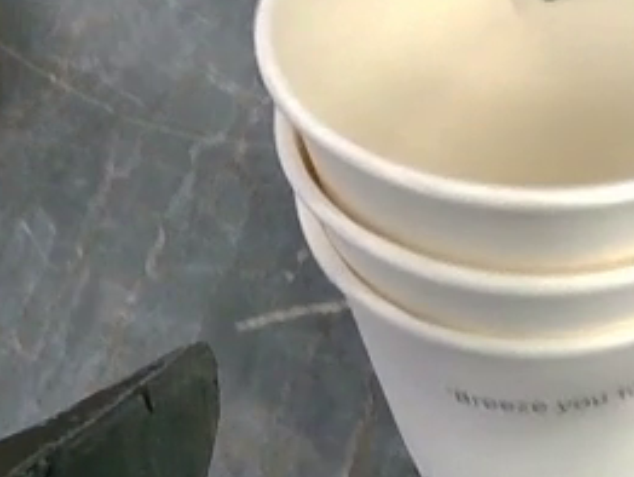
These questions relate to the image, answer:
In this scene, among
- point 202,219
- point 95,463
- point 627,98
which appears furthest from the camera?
point 202,219

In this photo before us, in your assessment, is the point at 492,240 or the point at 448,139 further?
the point at 448,139

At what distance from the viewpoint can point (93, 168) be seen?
304mm

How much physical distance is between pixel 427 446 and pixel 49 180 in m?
0.16

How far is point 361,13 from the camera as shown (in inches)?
6.99

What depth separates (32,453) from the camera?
10.8 centimetres

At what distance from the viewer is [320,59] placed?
167 millimetres

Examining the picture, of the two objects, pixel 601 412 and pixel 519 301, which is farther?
pixel 601 412

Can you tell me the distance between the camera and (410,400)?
0.581ft

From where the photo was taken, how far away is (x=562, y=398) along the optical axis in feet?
0.51

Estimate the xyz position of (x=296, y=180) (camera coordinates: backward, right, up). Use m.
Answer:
(-0.147, -0.003, 0.009)

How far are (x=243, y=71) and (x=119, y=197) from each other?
2.09 inches

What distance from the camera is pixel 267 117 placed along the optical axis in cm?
29.8

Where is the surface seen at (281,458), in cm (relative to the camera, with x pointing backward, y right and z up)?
(-27.9, -0.9, -6.3)

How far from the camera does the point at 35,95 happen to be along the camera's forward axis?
0.31 m

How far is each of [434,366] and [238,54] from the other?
0.563ft

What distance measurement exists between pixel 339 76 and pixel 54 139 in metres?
0.16

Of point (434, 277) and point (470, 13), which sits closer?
point (434, 277)

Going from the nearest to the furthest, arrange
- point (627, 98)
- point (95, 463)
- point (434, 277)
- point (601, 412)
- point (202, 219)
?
point (95, 463), point (434, 277), point (601, 412), point (627, 98), point (202, 219)

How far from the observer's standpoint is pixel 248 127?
0.979 feet

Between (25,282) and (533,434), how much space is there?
0.599 feet

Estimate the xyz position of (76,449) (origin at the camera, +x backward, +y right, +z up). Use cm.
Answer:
(-10.9, -2.5, -2.3)

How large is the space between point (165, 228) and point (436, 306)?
0.17 metres
